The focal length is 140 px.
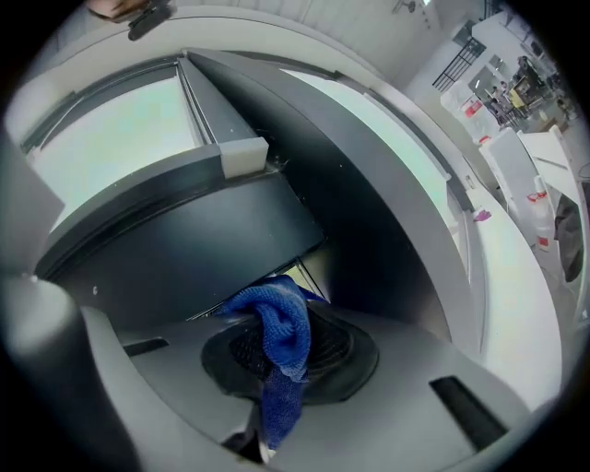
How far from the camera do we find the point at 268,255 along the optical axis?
81 mm

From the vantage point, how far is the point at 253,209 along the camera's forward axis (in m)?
0.086

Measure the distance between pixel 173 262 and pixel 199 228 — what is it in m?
0.025

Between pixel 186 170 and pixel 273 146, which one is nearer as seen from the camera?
pixel 186 170

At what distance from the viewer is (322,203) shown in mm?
88

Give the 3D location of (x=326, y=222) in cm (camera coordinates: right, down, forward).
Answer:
(2.1, -0.7, 9.1)

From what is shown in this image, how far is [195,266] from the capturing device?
2.60 inches

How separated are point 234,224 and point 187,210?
3.2 centimetres

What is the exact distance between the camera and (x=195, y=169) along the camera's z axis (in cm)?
7.1

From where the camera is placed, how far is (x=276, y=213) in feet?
0.297

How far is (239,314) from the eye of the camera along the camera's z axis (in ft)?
0.255

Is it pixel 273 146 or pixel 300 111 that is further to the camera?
pixel 273 146

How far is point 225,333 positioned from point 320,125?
0.119 meters

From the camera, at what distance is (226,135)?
8.6 cm

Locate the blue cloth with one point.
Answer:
(285, 328)

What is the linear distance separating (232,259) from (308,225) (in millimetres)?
53

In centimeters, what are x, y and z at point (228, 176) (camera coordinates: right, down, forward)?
(-4.7, -3.9, 8.8)
